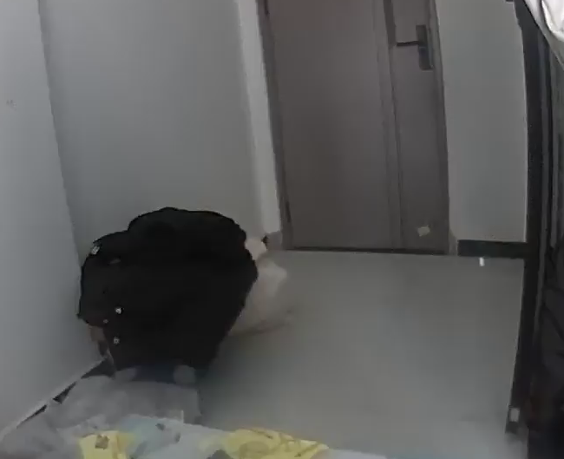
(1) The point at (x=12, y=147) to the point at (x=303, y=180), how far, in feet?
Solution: 5.6 ft
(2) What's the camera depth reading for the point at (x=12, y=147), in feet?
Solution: 3.9 ft
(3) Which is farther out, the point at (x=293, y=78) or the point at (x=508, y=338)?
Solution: the point at (x=293, y=78)
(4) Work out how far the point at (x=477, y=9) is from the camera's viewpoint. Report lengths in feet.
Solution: 7.2 ft
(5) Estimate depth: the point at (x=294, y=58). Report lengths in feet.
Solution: 8.5 ft
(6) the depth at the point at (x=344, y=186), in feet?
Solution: 8.7 ft
